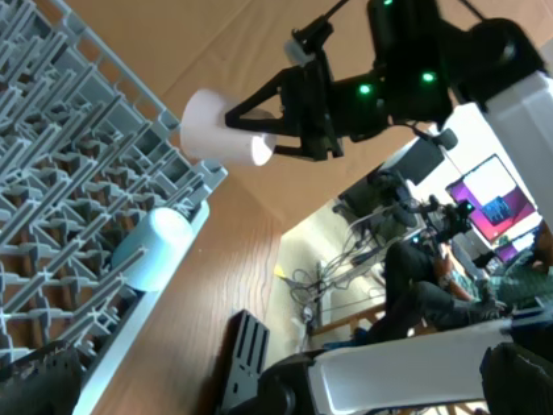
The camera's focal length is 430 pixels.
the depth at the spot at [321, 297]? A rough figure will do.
114 inches

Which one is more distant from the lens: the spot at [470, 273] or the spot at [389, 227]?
the spot at [389, 227]

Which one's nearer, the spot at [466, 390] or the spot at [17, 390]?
the spot at [17, 390]

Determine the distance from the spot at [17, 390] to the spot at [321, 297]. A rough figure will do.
114 inches

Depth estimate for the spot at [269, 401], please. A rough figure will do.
18 inches

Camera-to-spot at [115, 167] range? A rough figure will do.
25 inches

